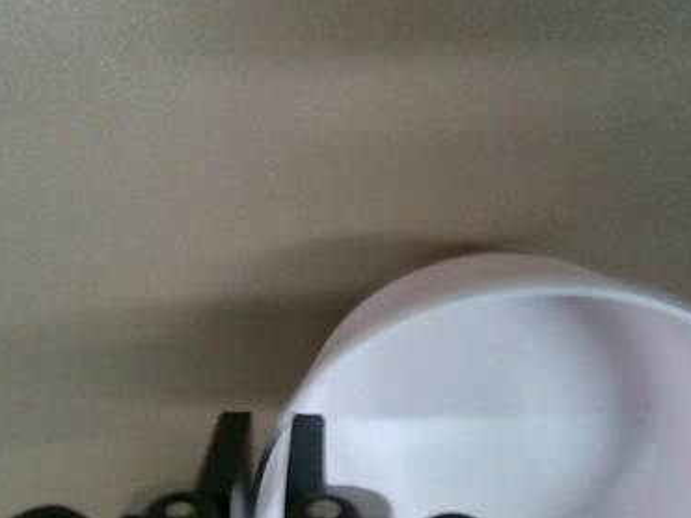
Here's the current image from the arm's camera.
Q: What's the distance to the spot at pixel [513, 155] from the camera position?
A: 166 mm
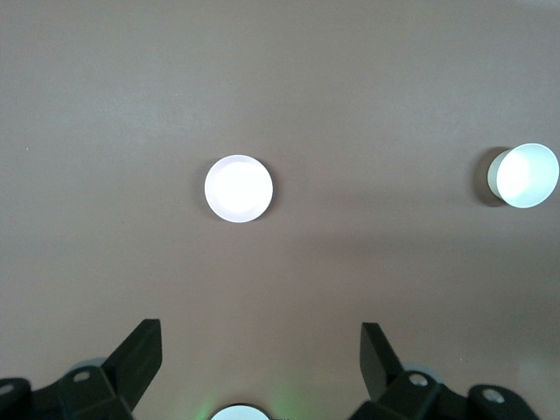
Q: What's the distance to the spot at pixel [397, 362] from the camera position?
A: 118 mm
